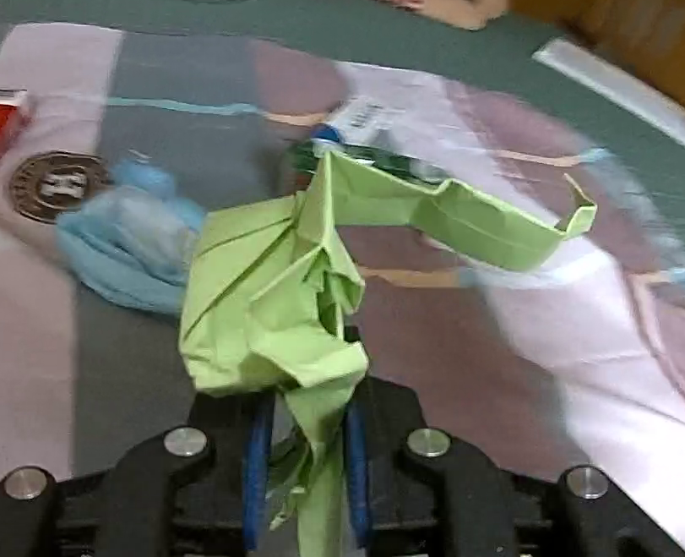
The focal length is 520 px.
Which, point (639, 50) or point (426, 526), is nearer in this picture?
point (426, 526)

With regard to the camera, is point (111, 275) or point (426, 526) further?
point (111, 275)

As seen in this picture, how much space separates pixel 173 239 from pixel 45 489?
0.713ft

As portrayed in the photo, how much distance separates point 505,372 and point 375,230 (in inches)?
5.56

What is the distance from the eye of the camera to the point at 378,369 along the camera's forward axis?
0.287 m

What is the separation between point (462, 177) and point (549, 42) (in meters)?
1.024

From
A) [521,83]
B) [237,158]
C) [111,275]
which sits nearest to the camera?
[111,275]

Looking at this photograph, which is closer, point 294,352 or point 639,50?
point 294,352

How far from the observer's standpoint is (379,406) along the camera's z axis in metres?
0.090

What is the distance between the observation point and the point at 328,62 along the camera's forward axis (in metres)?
0.612

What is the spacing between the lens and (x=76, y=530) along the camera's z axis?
0.205 ft

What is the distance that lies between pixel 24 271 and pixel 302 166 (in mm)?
188

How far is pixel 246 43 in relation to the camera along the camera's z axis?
576 mm

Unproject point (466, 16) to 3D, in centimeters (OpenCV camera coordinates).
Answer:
(28.2, -56.3, 101.2)

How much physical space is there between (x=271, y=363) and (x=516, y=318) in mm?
307

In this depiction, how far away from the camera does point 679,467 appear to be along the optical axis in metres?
0.287

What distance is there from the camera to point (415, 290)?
0.346 m

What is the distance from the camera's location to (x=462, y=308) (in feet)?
1.137

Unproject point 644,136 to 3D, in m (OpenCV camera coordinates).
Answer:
(0.597, -0.256, 0.863)

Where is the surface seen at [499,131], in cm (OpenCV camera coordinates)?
(19.6, -17.6, 60.1)

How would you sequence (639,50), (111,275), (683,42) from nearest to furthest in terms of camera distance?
(111,275), (683,42), (639,50)

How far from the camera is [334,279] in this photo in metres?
0.094

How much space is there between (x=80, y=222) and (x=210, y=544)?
0.730 feet
